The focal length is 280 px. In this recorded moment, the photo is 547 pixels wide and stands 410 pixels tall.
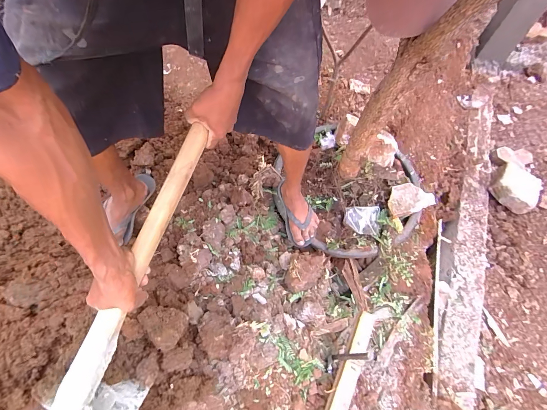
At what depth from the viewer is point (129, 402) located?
507 millimetres

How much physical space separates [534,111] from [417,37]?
181.5cm

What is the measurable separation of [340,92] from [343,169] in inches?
20.28

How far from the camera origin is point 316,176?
102.0 centimetres

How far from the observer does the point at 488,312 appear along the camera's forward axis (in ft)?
4.107

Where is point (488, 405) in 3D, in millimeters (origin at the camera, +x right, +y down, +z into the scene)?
(790, 743, 1077)

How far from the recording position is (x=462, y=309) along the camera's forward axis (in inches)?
48.22

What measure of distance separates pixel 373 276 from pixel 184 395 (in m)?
0.787

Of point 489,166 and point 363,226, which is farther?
point 489,166

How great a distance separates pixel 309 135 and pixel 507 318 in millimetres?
1265

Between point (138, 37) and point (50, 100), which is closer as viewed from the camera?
point (50, 100)

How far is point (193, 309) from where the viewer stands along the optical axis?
700 millimetres

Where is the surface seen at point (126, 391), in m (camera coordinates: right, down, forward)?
(-0.287, 0.363, 0.527)

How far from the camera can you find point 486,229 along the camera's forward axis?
1415mm

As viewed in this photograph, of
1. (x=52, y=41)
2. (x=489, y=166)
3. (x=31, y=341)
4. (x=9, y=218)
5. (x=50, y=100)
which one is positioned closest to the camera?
(x=50, y=100)

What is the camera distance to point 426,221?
1.284 meters

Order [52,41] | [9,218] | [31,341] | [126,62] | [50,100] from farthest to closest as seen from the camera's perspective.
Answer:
[9,218] → [31,341] → [126,62] → [52,41] → [50,100]

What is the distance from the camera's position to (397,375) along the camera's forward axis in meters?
0.969

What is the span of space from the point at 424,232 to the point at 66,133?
4.311ft

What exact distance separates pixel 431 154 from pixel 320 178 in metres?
0.777

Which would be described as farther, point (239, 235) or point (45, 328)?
point (239, 235)

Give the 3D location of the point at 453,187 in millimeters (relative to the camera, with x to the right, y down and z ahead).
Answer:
(926, -90, 1499)

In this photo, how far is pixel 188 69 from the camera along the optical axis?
1.294 m
